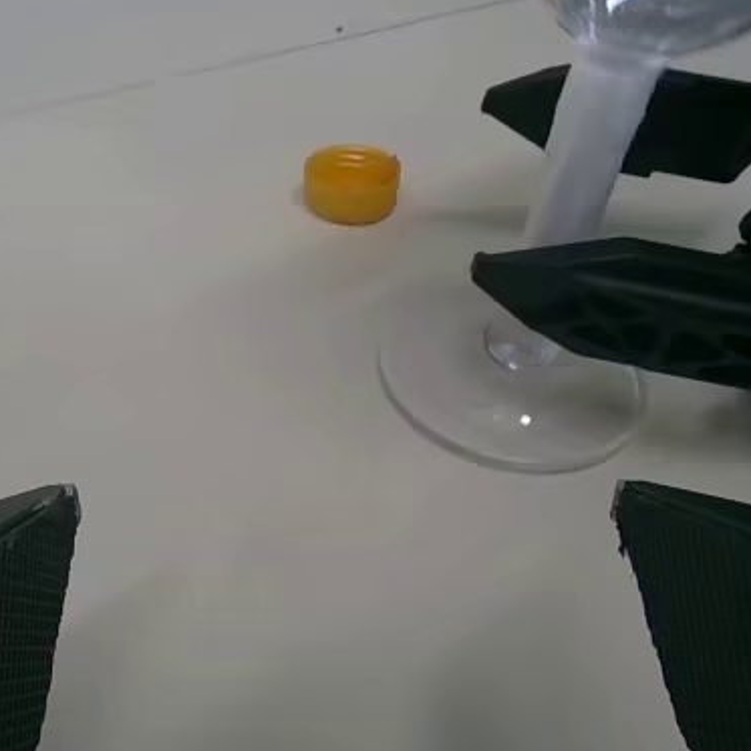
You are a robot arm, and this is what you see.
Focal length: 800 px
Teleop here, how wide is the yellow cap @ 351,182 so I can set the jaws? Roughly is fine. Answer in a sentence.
To fit around the yellow cap @ 351,182, the fingers should spread 3 centimetres.
